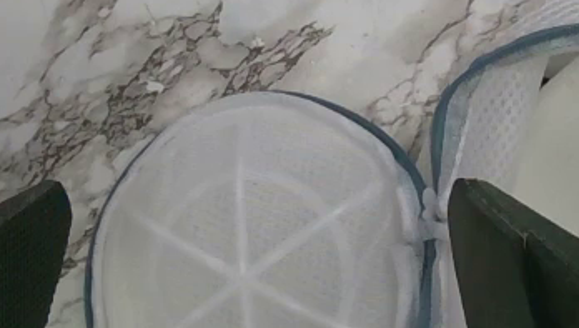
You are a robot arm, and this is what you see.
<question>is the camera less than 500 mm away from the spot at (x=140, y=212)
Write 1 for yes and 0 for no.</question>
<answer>1</answer>
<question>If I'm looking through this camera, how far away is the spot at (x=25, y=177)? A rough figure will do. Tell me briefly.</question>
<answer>The spot at (x=25, y=177) sits 349 mm from the camera.</answer>
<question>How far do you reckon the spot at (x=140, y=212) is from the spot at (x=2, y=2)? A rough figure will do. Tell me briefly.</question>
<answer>The spot at (x=140, y=212) and the spot at (x=2, y=2) are 132 mm apart.</answer>
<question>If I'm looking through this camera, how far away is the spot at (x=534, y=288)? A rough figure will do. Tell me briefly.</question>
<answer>In this image, the depth of the spot at (x=534, y=288) is roughly 102 mm.</answer>
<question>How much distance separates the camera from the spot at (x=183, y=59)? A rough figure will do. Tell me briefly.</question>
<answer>The depth of the spot at (x=183, y=59) is 356 mm.</answer>
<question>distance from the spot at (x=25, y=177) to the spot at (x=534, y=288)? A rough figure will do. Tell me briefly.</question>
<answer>As the crow flies, the spot at (x=25, y=177) to the spot at (x=534, y=288) is 295 mm.</answer>
